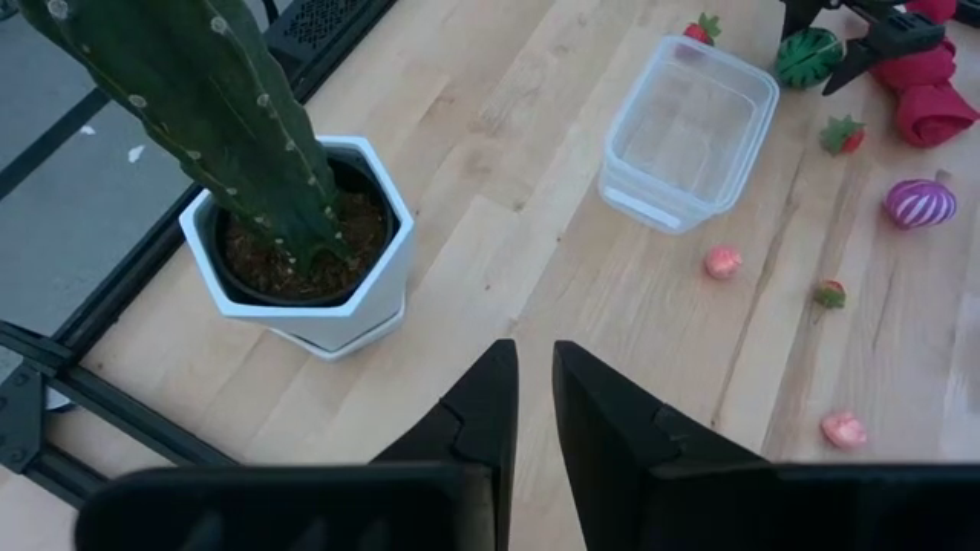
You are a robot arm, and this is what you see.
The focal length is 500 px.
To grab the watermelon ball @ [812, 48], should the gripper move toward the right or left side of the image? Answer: Right.
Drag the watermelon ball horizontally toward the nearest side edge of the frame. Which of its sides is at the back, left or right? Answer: Left.
